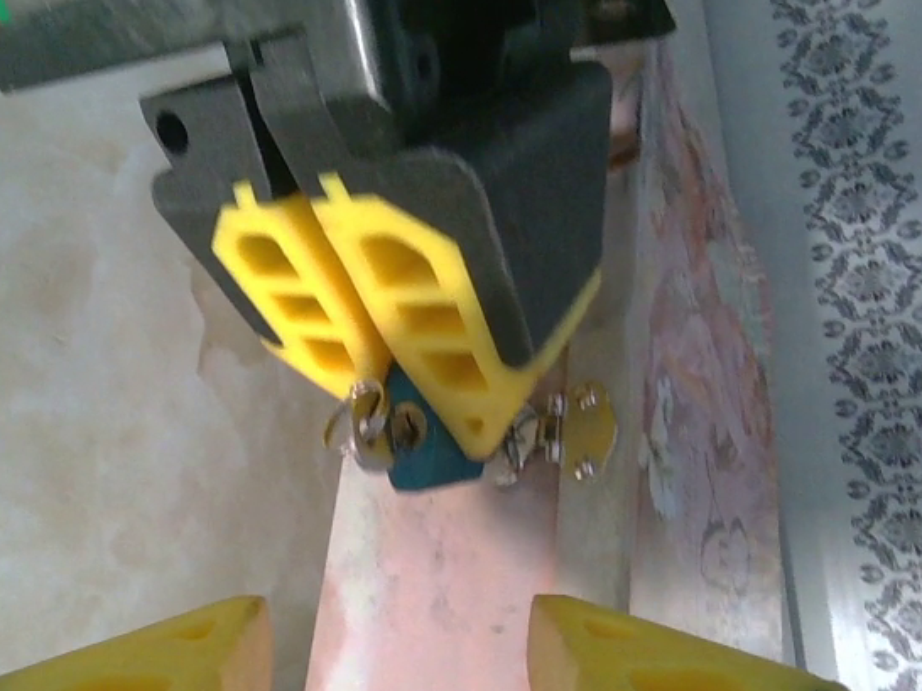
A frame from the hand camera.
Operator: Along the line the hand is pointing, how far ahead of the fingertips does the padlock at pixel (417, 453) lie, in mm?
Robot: Still 35 mm.
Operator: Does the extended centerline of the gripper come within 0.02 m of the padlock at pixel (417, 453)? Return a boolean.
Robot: true
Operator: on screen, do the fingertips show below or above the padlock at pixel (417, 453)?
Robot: The fingertips appear below the padlock at pixel (417, 453) in the camera image.
